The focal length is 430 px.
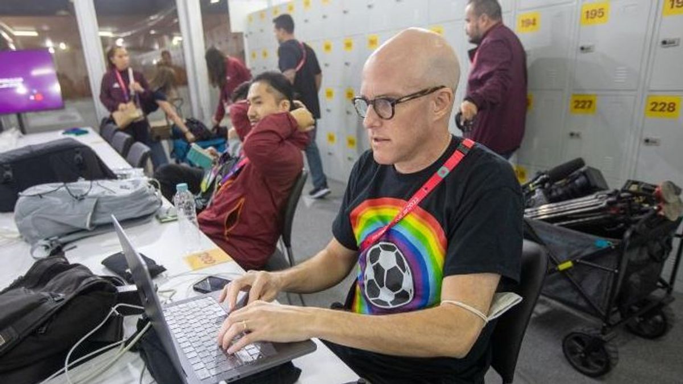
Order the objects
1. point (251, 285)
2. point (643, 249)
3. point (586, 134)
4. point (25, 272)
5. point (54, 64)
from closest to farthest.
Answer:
1. point (251, 285)
2. point (25, 272)
3. point (643, 249)
4. point (586, 134)
5. point (54, 64)

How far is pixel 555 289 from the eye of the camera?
1990mm

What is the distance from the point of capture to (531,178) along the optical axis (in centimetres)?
296

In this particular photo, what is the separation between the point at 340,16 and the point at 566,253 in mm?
3294

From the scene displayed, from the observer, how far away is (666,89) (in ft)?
7.43

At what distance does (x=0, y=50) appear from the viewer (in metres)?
4.64

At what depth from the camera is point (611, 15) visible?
239cm

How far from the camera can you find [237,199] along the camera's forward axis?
6.12ft

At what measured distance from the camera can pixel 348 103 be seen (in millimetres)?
4516

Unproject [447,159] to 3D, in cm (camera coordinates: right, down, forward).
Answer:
(26, -8, 105)

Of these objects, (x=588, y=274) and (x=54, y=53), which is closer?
(x=588, y=274)

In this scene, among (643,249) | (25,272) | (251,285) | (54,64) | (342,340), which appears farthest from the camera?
(54,64)

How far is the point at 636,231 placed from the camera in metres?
1.71

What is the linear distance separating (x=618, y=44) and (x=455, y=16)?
1.16 meters

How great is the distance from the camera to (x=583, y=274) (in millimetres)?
1876

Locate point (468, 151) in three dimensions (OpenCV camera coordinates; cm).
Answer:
(30, -10, 103)

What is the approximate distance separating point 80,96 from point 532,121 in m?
5.07

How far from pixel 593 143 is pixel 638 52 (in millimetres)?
548

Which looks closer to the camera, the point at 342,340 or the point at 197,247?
the point at 342,340

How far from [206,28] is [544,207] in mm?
5080

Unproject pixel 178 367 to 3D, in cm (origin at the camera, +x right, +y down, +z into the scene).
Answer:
(-30, 32, 79)

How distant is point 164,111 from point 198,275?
13.1 feet

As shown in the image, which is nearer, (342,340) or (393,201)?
(342,340)
